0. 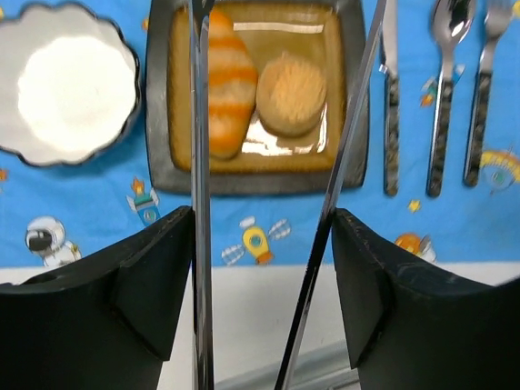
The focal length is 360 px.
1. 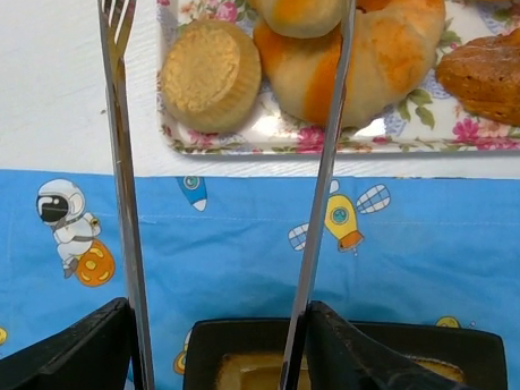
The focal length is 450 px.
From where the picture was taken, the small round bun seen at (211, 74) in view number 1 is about 26.1 centimetres away.
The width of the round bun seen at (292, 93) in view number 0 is 5.9 centimetres.
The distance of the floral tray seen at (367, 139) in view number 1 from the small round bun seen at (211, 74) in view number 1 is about 10.8 centimetres.
